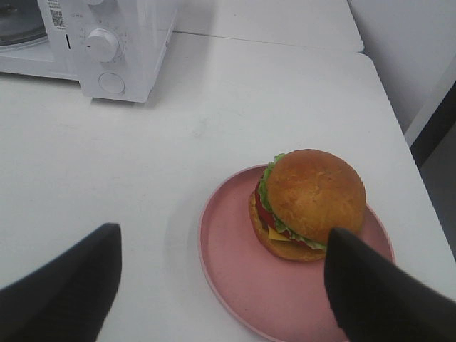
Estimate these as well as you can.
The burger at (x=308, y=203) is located 21.9 centimeters from the end effector's fingertips.
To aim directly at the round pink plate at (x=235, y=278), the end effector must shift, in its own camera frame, down.
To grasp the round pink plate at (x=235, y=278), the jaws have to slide right.
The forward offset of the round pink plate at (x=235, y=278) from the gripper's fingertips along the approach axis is 18.7 centimeters.
